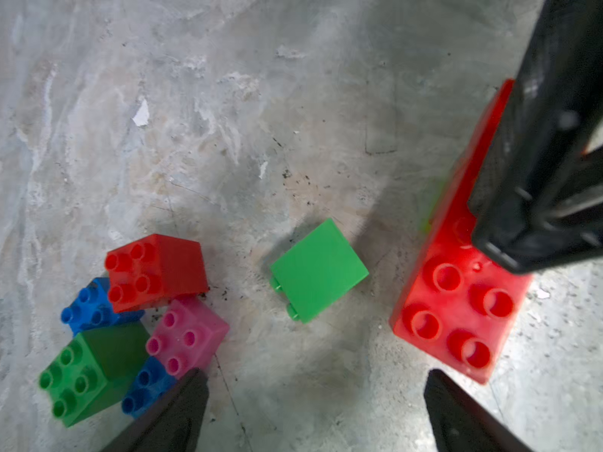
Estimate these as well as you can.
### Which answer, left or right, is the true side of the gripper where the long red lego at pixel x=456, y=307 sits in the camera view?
Right

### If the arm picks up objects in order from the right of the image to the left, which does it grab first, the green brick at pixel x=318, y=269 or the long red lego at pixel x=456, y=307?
The long red lego

